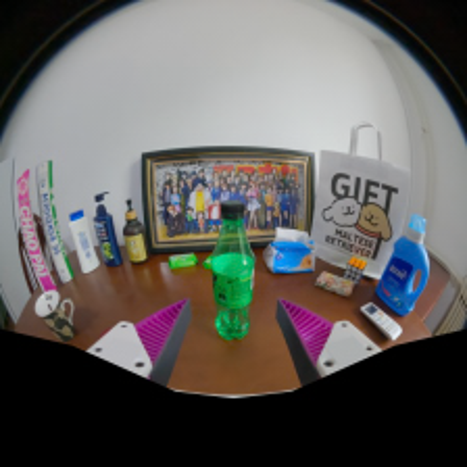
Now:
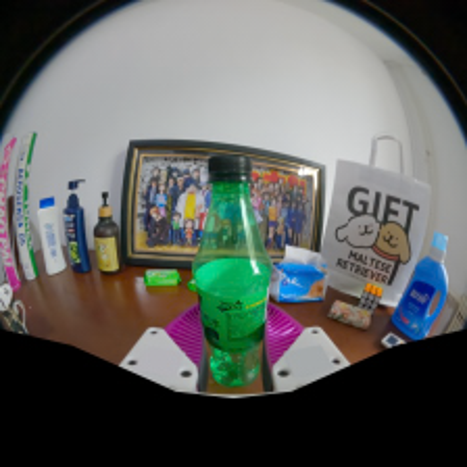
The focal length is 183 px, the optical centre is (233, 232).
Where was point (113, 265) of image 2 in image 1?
[142, 256]
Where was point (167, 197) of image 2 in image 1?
[180, 195]
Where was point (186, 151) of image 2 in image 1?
[191, 156]
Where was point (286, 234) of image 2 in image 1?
[282, 216]
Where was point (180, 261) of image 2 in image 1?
[196, 246]
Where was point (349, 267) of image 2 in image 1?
[336, 243]
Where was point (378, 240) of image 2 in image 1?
[360, 220]
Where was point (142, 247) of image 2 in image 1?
[164, 238]
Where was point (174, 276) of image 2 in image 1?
[192, 258]
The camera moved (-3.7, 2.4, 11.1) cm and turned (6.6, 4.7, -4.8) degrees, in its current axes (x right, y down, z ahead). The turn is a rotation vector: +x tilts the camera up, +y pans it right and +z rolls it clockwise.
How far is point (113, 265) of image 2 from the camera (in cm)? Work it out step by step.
Match in image 1: (142, 256)
Lens distortion: too large to triangulate
Depth by eye ≈ 38.0 cm
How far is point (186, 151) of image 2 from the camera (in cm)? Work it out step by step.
Match in image 1: (191, 156)
Lens distortion: too large to triangulate
Depth by eye ≈ 45.3 cm
